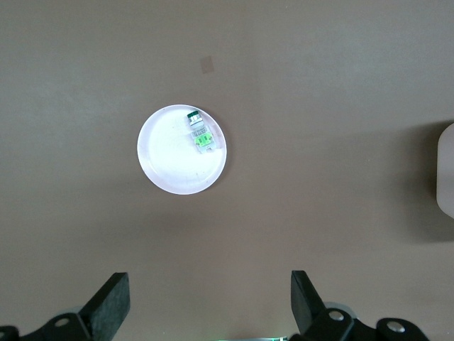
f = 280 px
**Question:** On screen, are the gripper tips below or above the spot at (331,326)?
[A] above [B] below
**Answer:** [A] above

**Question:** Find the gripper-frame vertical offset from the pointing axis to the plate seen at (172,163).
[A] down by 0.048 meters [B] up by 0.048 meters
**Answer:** [B] up by 0.048 meters

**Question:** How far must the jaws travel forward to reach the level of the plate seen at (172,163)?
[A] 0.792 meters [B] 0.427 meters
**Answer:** [B] 0.427 meters

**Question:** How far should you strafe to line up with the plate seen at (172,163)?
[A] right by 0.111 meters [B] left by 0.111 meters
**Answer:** [B] left by 0.111 meters

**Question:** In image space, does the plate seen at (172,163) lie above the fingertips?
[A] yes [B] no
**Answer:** [A] yes

